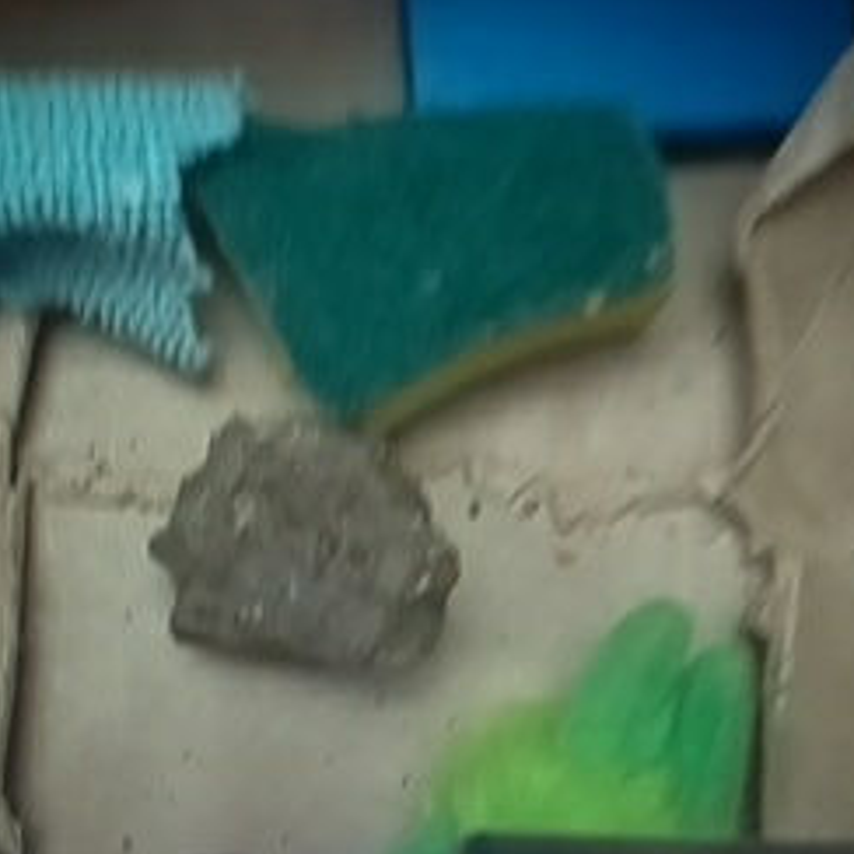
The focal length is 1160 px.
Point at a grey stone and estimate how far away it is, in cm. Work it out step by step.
Pixel: (299, 554)
Edge pixels: (171, 515), (456, 572)
Size in pixels = sqrt((456 - 171)^2 + (572 - 515)^2) = 291 px
True size: about 3.8 cm
Distance = focal length * true size / size in pixels = 1160 * 3.8 / 291 = 15.1 cm
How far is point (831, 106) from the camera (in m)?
0.15
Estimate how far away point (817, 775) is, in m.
0.16
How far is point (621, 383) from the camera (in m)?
0.17
